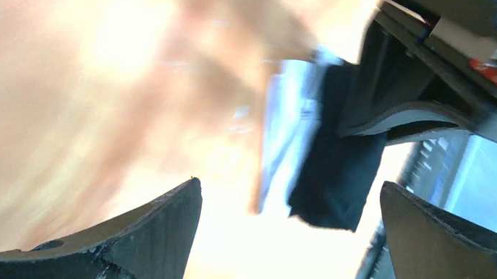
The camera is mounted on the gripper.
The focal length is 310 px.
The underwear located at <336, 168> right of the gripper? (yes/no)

Yes

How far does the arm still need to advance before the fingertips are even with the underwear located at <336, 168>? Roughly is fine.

0.04m

